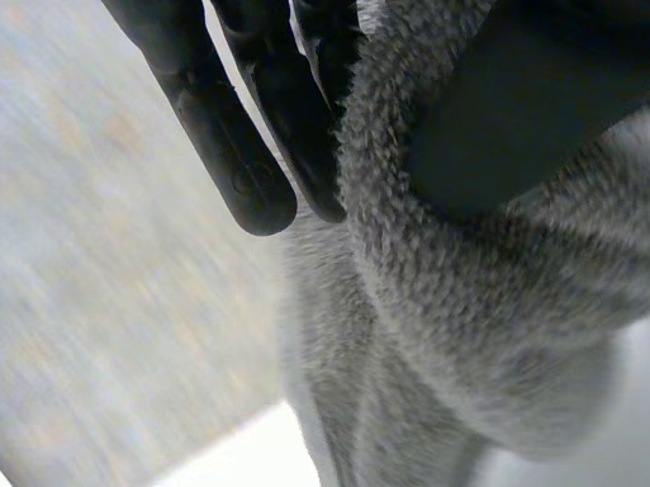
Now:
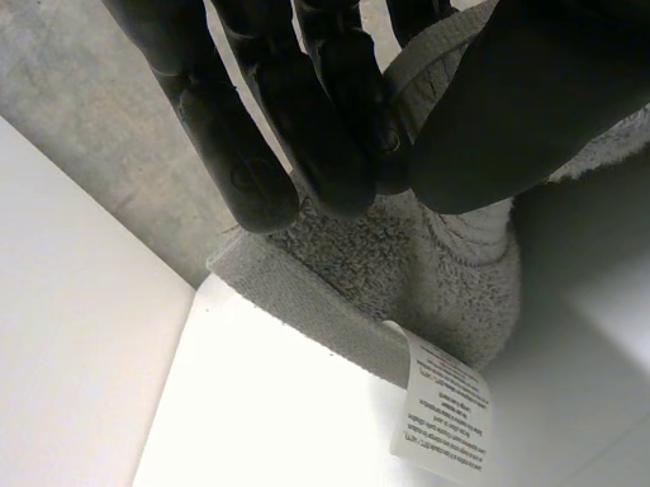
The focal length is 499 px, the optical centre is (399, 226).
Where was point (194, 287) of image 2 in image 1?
out of view
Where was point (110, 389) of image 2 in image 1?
out of view
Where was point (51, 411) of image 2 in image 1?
out of view
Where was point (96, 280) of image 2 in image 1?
out of view
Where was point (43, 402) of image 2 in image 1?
out of view
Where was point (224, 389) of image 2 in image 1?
out of view
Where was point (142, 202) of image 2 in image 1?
[42, 461]
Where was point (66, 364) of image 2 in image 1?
out of view
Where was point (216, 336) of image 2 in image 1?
out of view
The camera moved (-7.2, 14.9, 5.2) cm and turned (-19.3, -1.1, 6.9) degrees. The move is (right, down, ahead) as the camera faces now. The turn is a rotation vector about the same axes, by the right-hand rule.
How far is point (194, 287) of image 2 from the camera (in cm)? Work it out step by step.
Same point in image 1: out of view, so can't triangulate
Estimated depth ~ 66.3 cm
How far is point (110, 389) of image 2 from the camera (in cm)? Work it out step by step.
Same point in image 1: out of view, so can't triangulate
Estimated depth ~ 40.8 cm
